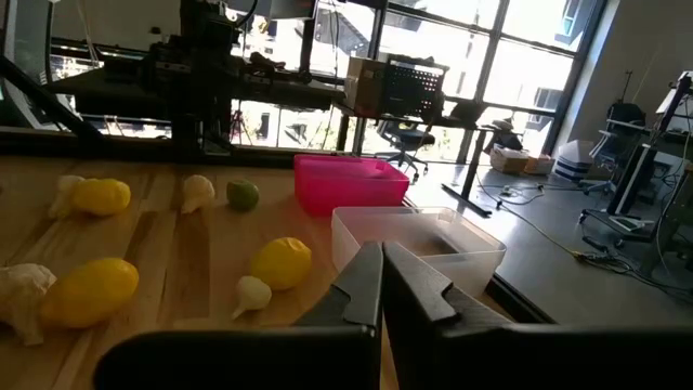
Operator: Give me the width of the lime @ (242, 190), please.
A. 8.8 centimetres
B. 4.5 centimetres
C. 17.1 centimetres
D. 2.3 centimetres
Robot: B.
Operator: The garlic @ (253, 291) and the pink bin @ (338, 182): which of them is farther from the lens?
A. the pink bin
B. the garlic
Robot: A.
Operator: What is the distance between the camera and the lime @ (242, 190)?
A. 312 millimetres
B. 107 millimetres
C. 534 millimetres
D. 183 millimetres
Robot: C.
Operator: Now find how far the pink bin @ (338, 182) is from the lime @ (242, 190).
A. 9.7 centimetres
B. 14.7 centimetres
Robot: B.
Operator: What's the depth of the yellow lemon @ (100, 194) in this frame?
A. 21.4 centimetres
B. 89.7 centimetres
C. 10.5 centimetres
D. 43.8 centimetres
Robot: D.
